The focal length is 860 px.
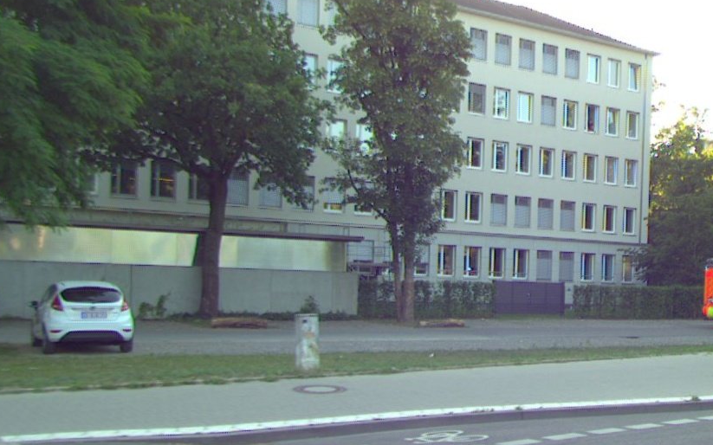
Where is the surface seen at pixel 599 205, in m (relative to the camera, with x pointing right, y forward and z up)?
(16.13, 55.92, 1.16)

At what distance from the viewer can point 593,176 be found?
185 feet

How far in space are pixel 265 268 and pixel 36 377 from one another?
23215 mm

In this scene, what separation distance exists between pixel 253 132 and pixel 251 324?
22.1 ft

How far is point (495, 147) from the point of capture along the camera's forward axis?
174ft

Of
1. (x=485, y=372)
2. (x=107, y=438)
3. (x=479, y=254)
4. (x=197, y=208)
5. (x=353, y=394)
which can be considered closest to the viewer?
(x=107, y=438)

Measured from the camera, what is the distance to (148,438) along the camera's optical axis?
899 centimetres

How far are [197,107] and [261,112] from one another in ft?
6.75

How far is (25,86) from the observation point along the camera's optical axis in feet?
63.0

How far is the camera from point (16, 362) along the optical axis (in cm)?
1622

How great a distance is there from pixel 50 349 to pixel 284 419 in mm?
9927

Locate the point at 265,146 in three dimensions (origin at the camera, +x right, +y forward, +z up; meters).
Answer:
(-3.09, 31.81, 2.54)

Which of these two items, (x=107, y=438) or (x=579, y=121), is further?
(x=579, y=121)

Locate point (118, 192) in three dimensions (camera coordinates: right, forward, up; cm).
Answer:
(-1125, 4446, 130)

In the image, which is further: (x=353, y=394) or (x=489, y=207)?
(x=489, y=207)

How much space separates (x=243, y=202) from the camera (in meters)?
46.7

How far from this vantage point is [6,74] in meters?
16.5

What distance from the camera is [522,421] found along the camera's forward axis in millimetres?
10363

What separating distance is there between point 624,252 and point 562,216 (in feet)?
19.2

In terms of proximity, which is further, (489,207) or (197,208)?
(489,207)

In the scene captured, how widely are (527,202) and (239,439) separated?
46.0 m

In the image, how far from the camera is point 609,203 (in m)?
56.5

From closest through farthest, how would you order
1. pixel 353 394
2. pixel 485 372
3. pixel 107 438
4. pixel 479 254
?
pixel 107 438, pixel 353 394, pixel 485 372, pixel 479 254
